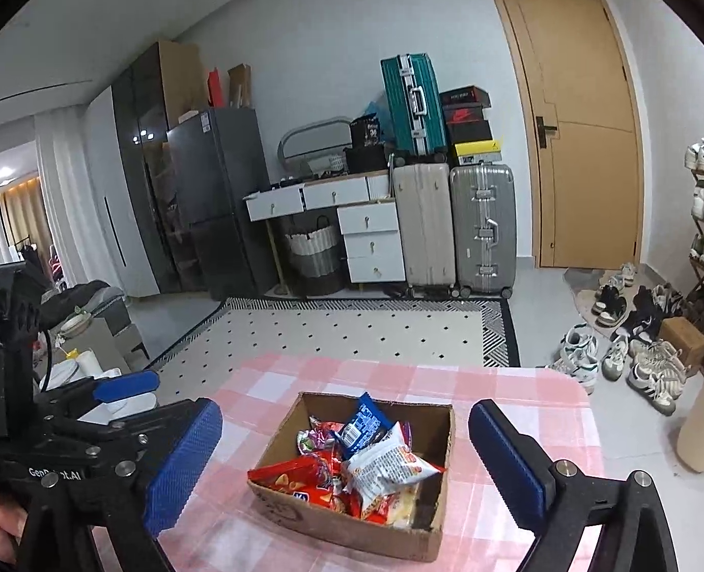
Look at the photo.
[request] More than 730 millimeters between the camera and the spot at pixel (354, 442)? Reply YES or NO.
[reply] NO
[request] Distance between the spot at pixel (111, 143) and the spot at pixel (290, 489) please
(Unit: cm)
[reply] about 368.2 centimeters
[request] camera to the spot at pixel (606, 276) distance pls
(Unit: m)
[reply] about 1.842 meters
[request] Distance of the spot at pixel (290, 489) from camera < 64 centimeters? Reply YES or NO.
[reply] YES
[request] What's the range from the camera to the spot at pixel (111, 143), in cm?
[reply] about 233.0 centimeters
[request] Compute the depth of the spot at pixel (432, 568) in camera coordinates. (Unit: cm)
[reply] about 23.0 centimeters
